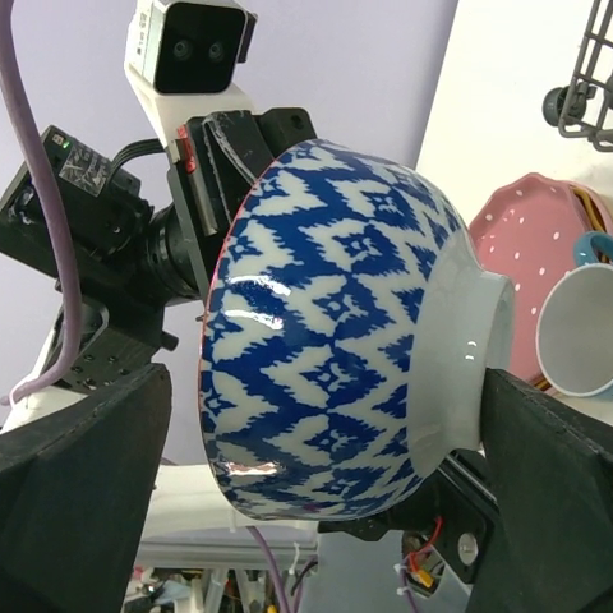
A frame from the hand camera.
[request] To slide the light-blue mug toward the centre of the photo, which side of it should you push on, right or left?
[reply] right
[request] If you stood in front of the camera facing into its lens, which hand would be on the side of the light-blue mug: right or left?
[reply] left
